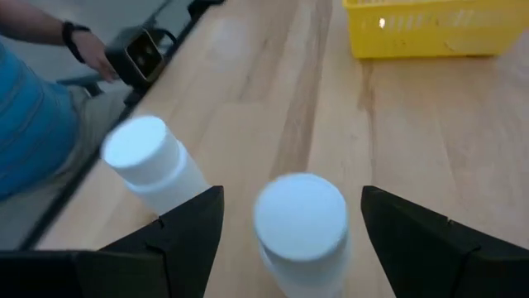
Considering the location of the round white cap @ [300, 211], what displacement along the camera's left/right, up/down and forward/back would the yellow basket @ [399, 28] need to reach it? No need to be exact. Left 10 cm, then down 13 cm, then back 13 cm
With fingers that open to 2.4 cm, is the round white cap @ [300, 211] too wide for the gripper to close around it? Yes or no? Yes
